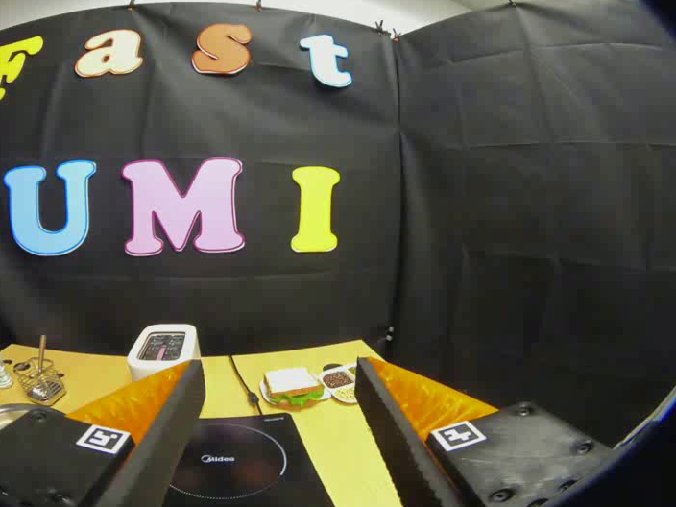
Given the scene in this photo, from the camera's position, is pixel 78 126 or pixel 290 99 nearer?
pixel 78 126

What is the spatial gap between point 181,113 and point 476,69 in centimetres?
102.3

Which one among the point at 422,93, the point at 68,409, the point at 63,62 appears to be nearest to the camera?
the point at 68,409

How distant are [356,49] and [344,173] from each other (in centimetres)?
64.9

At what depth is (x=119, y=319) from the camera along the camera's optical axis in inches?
30.25

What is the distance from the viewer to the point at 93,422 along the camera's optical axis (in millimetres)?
64

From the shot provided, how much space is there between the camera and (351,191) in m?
1.084

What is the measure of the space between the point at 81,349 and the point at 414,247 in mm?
1246

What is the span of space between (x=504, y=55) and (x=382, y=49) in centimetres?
60.5

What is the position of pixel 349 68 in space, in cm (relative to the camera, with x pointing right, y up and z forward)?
(8.1, 82.2, 102.9)

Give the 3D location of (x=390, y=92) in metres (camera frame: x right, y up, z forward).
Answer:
(0.253, 0.752, 1.133)

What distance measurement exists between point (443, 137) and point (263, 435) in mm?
1093

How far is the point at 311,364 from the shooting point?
0.772 metres

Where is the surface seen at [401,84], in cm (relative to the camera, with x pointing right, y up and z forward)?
(30.3, 77.7, 109.7)

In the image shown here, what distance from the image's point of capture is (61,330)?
665 mm

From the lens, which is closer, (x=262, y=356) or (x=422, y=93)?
(x=262, y=356)

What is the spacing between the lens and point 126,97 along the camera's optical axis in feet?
2.230

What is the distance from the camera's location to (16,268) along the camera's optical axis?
1.861 ft

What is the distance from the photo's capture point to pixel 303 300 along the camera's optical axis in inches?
41.38

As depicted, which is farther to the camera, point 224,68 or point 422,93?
point 422,93

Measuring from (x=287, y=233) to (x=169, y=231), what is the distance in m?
0.376

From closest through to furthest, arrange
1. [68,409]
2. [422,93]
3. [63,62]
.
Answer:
[68,409]
[63,62]
[422,93]

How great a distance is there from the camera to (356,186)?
3.579 ft
